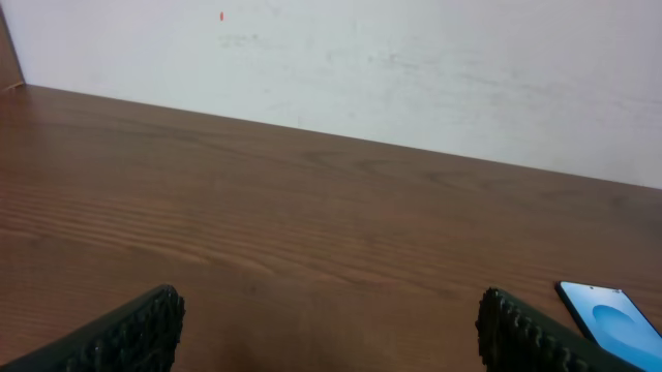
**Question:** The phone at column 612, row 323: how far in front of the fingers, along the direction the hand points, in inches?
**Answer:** 6.2 in

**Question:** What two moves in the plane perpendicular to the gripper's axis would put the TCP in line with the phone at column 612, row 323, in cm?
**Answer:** 26.7 cm right, 18.5 cm down

